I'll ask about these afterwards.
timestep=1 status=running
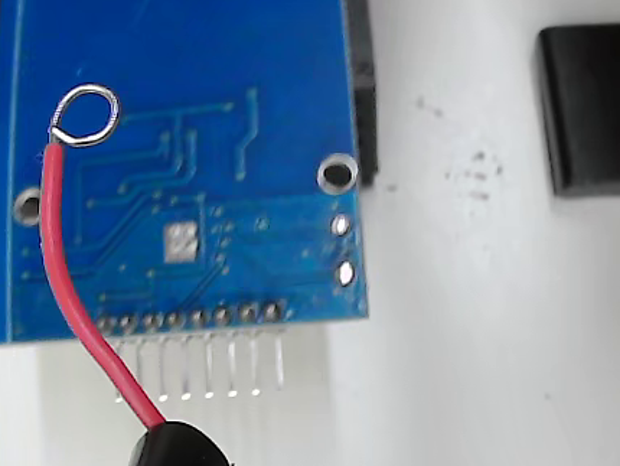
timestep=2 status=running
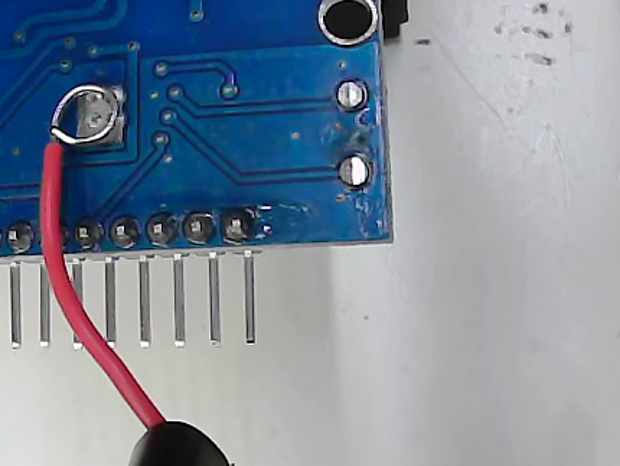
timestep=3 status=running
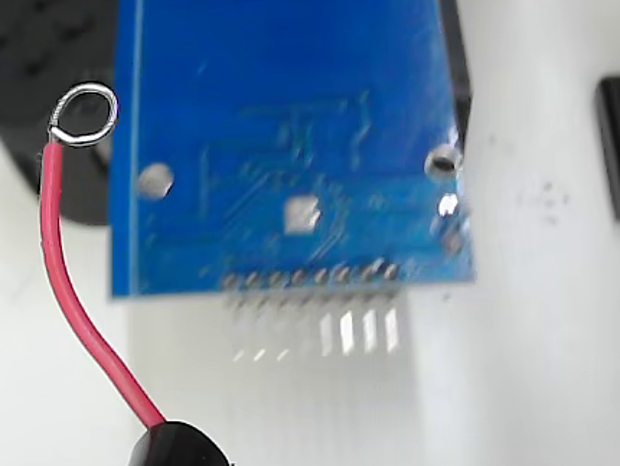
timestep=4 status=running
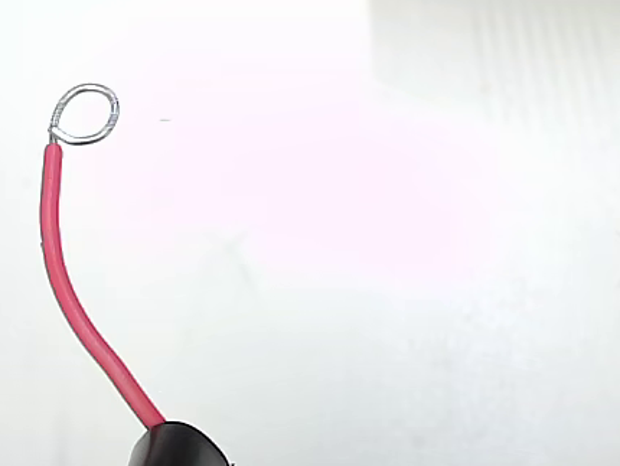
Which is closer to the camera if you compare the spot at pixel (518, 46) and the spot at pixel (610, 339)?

spot at pixel (610, 339)

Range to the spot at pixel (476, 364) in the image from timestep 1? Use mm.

286

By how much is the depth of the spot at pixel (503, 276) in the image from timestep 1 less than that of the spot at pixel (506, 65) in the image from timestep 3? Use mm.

45

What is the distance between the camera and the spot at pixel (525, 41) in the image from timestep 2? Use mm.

215

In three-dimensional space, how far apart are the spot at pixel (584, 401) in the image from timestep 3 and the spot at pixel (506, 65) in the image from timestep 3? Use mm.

120

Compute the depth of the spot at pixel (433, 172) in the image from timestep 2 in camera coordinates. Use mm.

214

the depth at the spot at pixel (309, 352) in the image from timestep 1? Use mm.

293

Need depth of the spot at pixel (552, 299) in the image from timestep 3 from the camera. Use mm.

304

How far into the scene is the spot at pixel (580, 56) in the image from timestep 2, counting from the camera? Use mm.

214

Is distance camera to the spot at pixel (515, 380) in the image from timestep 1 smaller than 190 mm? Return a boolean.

false

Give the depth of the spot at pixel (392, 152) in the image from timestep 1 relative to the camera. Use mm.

306

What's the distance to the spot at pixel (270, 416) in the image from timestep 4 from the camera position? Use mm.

346

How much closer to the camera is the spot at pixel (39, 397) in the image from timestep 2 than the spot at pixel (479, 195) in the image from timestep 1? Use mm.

81

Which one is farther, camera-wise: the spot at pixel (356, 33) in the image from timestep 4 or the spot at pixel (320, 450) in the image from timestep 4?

spot at pixel (356, 33) in the image from timestep 4

